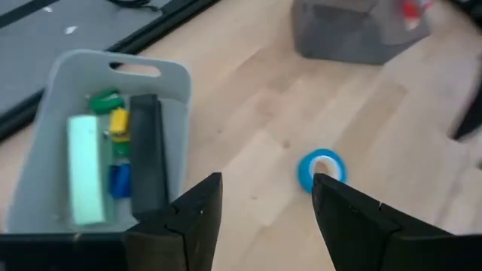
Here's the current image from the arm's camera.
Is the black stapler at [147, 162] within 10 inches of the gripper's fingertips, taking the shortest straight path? Yes
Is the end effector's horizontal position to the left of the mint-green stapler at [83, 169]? No
